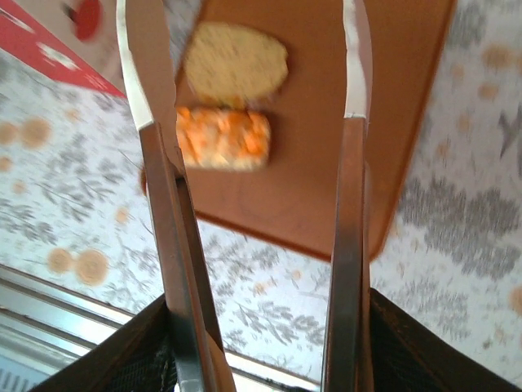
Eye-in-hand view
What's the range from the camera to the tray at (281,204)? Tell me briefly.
Approximately 33.5 centimeters.
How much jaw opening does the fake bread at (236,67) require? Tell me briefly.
Somewhere near 11.1 centimeters.
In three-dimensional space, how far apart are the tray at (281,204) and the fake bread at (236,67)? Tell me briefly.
The distance is about 15.1 centimeters.
